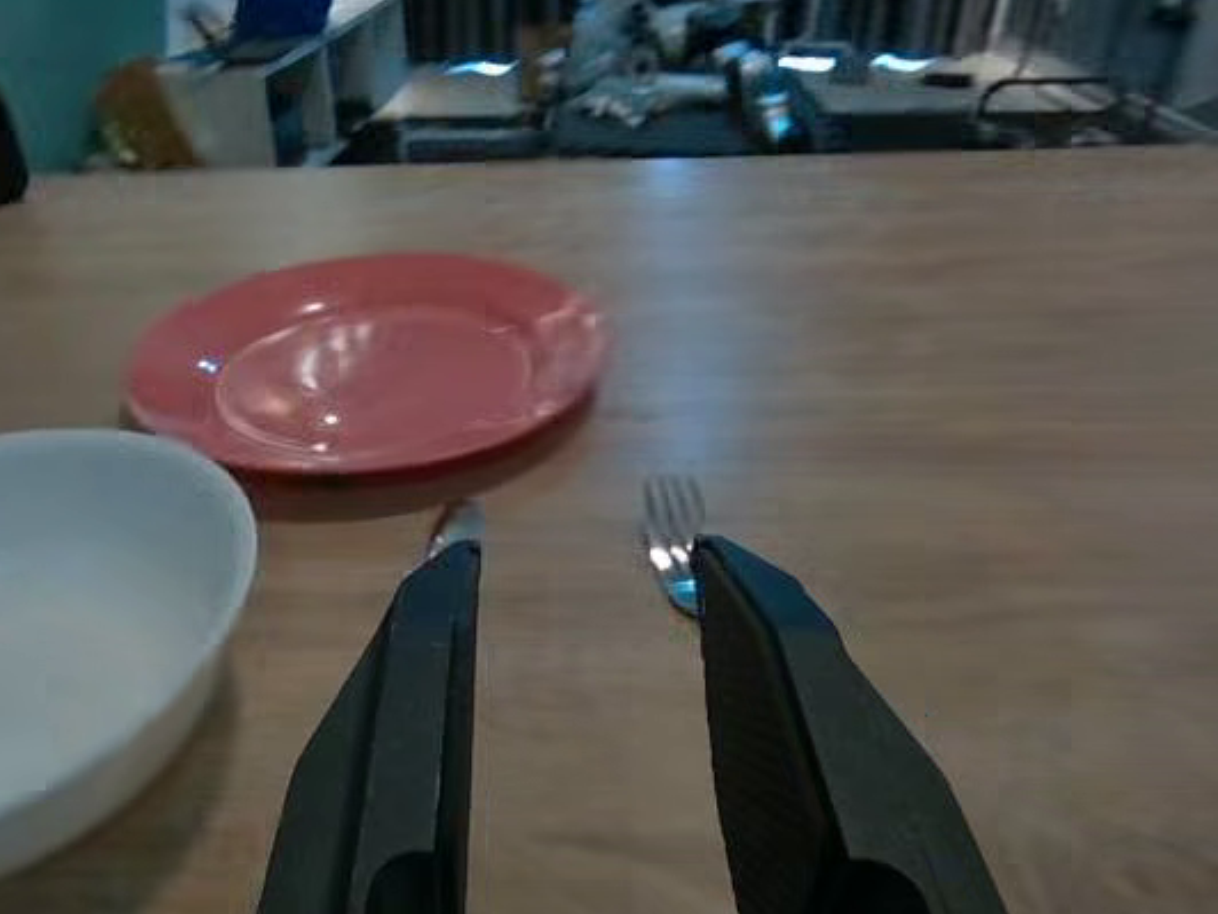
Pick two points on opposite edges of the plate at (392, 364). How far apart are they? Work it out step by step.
Real span ≈ 19.4 cm
Edge pixels: (133, 364), (600, 364)
Apparent span = 600 - 133 = 467 px
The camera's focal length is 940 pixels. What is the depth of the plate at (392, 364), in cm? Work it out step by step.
Distance = focal length · real span / apparent span = 940 · 19.4 / 467 = 39.0 cm
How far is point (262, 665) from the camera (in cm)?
25.3
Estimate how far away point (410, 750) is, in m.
0.073
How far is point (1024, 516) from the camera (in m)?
0.300
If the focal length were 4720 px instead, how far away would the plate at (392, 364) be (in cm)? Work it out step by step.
Distance = focal length · real span / apparent span = 4720 · 19.4 / 467 = 196.1 cm
